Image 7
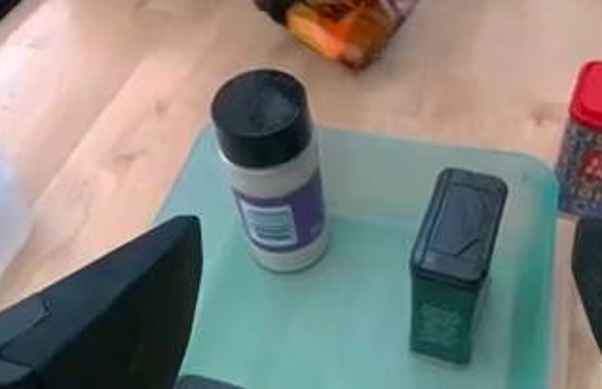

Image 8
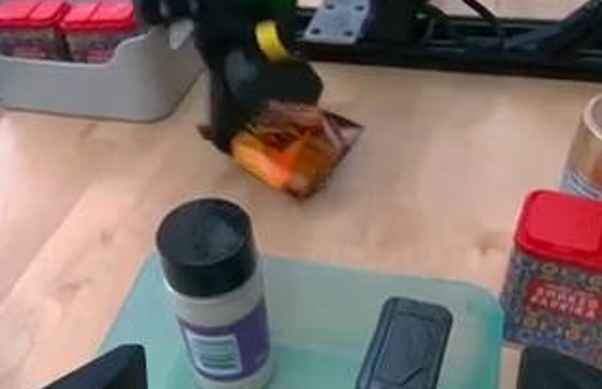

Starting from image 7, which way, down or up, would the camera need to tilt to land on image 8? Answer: up
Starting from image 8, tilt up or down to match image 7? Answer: down
